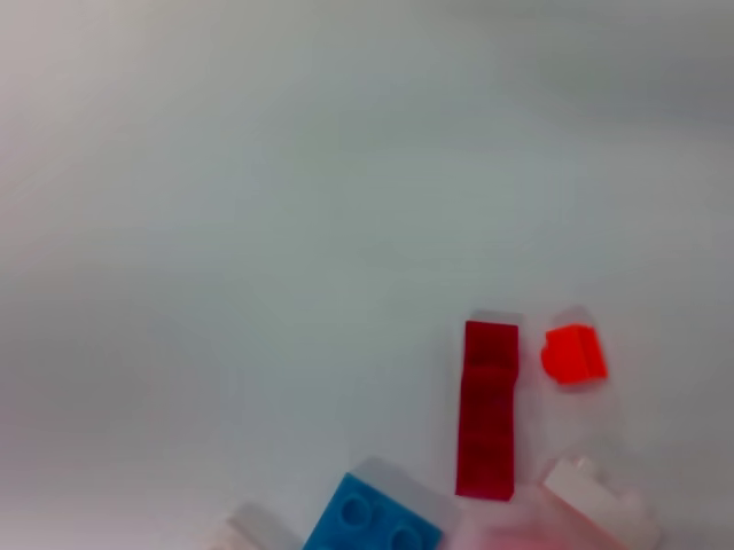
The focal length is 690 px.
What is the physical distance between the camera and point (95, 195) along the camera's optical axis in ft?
0.740

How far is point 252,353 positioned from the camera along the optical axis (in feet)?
0.686

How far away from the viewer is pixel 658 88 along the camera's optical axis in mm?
223

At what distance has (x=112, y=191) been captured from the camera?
0.226 metres

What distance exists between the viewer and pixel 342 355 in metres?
0.207

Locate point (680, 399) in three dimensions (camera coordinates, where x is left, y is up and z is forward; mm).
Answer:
(-87, -34, 199)

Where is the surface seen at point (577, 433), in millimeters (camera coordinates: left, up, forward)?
(-57, -44, 198)

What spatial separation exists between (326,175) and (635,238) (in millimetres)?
97

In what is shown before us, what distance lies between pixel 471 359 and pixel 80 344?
0.387 feet

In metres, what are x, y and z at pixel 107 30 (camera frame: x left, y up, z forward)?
(0.092, 0.086, 0.241)

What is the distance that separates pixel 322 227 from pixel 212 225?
0.035m

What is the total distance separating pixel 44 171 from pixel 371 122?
0.108m

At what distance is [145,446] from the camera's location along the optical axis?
0.204 meters

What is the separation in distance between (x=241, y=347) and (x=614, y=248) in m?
0.116

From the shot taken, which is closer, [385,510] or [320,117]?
[385,510]

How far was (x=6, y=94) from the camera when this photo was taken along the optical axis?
23.7cm

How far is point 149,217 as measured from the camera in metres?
0.222

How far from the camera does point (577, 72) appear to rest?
0.226 meters

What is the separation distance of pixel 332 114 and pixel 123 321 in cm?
9.3

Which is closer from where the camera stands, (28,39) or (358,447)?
(358,447)

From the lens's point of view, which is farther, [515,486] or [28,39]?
[28,39]
